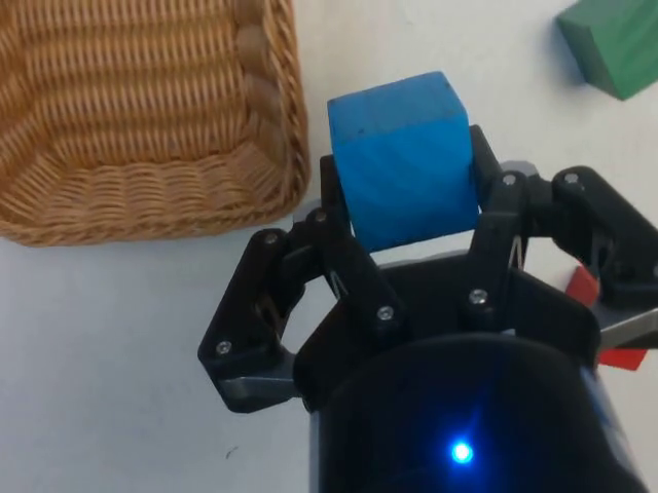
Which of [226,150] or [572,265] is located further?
[572,265]

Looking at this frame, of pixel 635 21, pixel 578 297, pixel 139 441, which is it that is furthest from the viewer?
pixel 139 441

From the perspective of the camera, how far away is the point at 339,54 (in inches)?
15.18

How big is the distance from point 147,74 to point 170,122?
0.03 m

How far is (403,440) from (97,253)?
37.9 centimetres

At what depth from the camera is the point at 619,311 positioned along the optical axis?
147 millimetres

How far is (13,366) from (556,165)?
1.394 feet

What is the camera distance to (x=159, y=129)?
38.7cm

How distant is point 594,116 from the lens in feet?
1.34

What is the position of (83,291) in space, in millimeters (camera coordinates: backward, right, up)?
(-455, -179, -24)

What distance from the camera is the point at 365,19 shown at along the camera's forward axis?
37.7cm

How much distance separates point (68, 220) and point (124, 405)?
19.6 cm

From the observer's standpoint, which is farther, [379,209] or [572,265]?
[572,265]

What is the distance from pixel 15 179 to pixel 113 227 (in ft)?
0.21

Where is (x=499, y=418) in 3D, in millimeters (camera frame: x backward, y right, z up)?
(-106, 28, -27)

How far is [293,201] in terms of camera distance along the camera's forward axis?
36.5 cm

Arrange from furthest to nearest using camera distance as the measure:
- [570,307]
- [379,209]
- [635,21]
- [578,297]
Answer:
[578,297] → [635,21] → [379,209] → [570,307]

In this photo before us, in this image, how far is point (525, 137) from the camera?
16.31 inches

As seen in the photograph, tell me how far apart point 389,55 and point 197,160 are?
0.14 m

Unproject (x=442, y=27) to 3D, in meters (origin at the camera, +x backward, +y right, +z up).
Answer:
(-0.381, 0.067, 0.140)

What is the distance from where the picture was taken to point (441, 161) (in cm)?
20.2

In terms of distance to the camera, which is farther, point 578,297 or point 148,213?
point 578,297

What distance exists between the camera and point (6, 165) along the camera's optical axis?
363 mm
